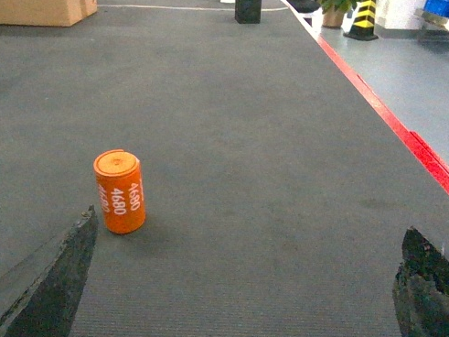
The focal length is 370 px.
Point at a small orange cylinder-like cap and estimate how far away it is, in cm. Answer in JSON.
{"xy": [118, 174], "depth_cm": 35.6}
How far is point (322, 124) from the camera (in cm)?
63.7
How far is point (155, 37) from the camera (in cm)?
108.1
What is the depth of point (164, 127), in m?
0.607
